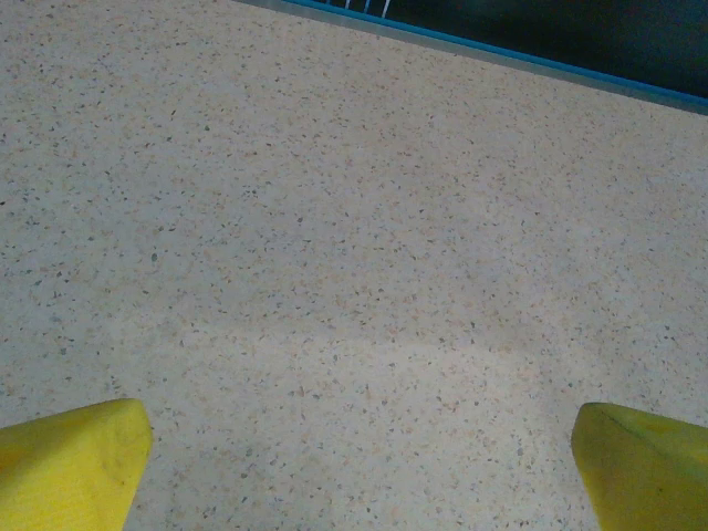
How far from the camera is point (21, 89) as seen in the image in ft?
0.940

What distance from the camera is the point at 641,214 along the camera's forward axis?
14.97 inches

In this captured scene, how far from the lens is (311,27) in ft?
1.232

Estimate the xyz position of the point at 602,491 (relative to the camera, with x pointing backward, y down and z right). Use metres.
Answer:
(-0.084, 0.045, 0.049)

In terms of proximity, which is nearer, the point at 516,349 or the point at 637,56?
the point at 516,349

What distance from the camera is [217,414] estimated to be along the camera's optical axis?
236mm

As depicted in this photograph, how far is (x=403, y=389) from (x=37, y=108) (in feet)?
0.991

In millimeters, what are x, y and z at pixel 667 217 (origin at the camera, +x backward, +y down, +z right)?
(-387, -43, 285)

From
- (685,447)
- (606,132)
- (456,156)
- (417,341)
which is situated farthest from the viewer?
(606,132)

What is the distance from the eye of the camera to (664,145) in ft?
1.404

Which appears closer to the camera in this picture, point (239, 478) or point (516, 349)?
point (239, 478)

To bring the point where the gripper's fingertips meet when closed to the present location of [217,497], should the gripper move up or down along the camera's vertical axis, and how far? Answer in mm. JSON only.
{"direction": "down", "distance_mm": 86}

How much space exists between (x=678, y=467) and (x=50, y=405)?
260 mm

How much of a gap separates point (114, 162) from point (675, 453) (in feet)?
1.029

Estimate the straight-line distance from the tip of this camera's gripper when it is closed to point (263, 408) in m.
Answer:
0.165

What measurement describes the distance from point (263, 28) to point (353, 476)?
1.145 ft

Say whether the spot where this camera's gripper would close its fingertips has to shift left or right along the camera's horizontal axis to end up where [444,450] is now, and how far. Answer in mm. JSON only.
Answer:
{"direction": "right", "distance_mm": 53}

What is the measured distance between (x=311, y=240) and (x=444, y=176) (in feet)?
0.409

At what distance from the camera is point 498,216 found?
1.114 ft

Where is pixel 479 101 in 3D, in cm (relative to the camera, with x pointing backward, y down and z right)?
(-38.8, -14.8, 11.4)

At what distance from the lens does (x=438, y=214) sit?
326mm

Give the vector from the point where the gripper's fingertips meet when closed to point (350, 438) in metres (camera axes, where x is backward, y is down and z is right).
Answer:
(-0.154, 0.066, -0.003)

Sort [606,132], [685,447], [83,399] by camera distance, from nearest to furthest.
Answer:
[685,447], [83,399], [606,132]

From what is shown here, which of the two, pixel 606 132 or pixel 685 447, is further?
pixel 606 132

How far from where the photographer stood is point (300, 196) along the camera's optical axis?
11.95 inches

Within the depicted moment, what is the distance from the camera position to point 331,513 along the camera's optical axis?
0.753 feet

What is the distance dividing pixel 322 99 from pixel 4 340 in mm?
264
